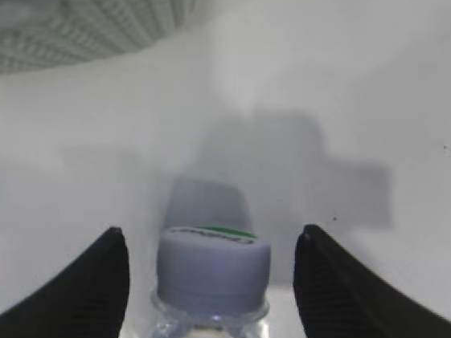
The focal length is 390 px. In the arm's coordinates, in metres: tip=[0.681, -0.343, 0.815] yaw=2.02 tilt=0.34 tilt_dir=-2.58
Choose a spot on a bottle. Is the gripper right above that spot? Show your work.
Bottle: at (209, 302)
Spot straight below the gripper: (209, 237)
Gap right in the picture ≈ 0.000 m
Gap up in the picture ≈ -0.010 m
Picture right, in the arm's axes = (cos(yaw), sin(yaw)) = (cos(2.02), sin(2.02)) = (-0.434, 0.901)
Picture up, in the arm's axes = (-sin(yaw), cos(yaw)) = (-0.901, -0.434)
Move = gap right × picture right + gap up × picture up = 0.000 × (-0.434, 0.901) + (-0.010) × (-0.901, -0.434) = (0.009, 0.004) m
Target = tip + move = (0.681, -0.343) + (0.009, 0.004) = (0.690, -0.339) m
Distance to move = √(0.009² + 0.004²) = 0.010 m
Lined up (within 0.02 m)? 0.010 < 0.02, so yes
